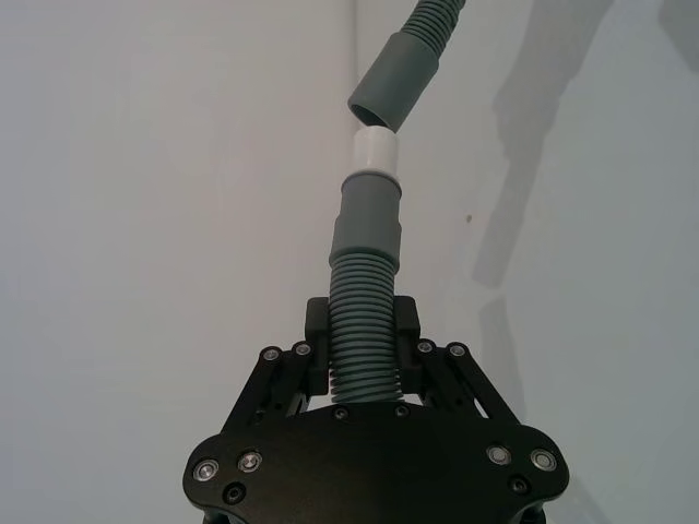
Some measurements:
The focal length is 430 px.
How far away from the viewer does pixel (40, 451) sit? Round it.
Answer: approx. 36 cm
how much farther is pixel (679, 274) compared to pixel (261, 456)
Round it.
Answer: approx. 7 cm
Need depth of pixel (160, 353) from the camera. Round it.
Answer: approx. 40 cm
Give me the range from the camera to pixel (650, 130). Round it.
Answer: approx. 19 cm
